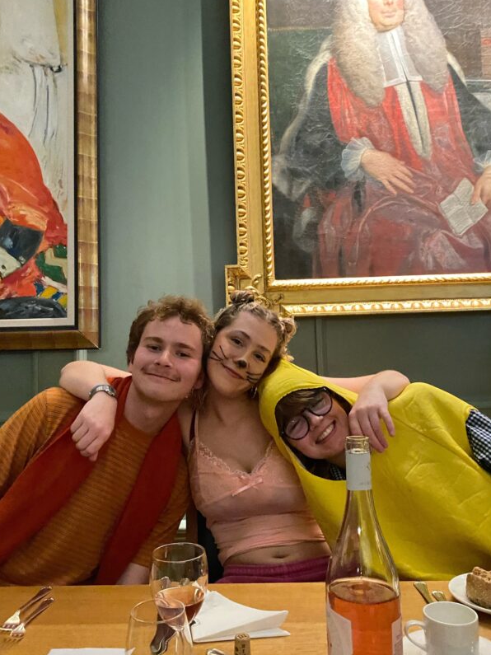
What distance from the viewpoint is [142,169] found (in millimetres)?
2288

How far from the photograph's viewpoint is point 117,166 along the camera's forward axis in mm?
2288

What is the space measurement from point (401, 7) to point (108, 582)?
89.4 inches

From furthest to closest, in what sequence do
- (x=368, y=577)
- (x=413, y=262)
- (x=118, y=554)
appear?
(x=413, y=262) → (x=118, y=554) → (x=368, y=577)

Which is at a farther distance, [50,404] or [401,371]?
[401,371]

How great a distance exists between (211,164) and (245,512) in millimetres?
1425

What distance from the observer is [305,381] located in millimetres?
1396

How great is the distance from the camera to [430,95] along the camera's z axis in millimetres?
2183

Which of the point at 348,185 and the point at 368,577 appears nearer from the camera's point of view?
the point at 368,577

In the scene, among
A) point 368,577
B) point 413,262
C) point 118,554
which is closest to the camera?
point 368,577

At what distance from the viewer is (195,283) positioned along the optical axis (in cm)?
224

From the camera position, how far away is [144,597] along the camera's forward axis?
38.5 inches

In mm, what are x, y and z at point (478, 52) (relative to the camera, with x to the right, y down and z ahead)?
(918, -1086, 2200)

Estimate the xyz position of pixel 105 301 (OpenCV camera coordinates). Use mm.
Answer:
(-561, -103, 2249)

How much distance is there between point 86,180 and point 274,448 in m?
1.36

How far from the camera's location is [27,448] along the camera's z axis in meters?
1.41

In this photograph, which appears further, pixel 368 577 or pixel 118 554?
pixel 118 554

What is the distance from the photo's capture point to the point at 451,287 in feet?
7.03

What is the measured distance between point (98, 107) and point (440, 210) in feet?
4.71

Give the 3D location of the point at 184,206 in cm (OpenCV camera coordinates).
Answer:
(-25, -49, 227)

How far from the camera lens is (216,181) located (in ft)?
7.44

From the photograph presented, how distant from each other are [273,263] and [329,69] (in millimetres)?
797

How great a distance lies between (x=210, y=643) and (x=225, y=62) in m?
2.13
